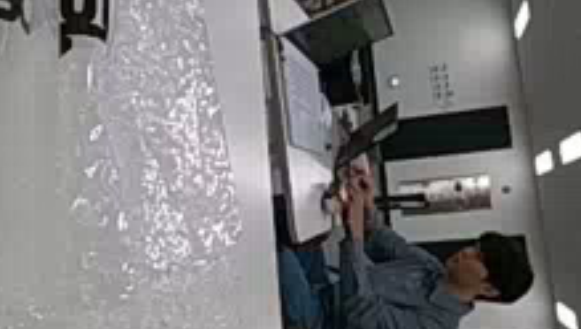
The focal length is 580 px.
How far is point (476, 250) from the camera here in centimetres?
189.2

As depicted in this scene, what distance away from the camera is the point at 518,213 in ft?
31.115

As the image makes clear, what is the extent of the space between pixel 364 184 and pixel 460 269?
420mm

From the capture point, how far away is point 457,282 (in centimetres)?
190.1

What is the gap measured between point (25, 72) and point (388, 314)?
1.735 meters

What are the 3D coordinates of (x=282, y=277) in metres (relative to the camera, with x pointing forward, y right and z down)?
(1.814, -0.027, 0.350)

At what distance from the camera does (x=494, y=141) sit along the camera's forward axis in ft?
31.066

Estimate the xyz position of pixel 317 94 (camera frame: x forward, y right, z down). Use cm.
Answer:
(155.1, 6.9, -19.0)

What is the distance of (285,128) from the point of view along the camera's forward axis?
1.223m

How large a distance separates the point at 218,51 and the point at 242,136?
94 millimetres

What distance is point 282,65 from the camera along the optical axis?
122.8 centimetres

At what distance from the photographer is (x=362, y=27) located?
1.367 meters

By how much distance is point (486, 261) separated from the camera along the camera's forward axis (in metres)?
1.869

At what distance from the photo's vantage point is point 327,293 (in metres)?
2.034

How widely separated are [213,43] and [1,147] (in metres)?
0.373

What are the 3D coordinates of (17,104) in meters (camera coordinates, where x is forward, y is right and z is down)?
(0.202, -0.098, -0.022)

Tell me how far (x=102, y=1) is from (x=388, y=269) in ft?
6.336
